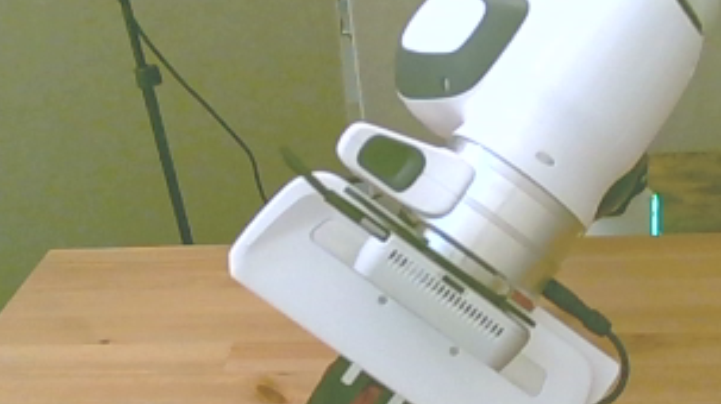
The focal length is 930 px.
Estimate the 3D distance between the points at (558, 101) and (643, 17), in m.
0.06
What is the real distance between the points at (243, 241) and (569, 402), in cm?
18.8
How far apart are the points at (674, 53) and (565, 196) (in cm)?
9.2
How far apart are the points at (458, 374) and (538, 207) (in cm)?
9.6
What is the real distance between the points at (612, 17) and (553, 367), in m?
0.18
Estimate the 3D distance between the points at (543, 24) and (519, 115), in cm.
5.1
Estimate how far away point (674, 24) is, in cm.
47.0
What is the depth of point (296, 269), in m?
0.48
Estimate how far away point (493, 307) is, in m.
0.49
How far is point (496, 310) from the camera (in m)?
0.49
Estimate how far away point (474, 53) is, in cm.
49.5
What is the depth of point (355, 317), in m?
0.48
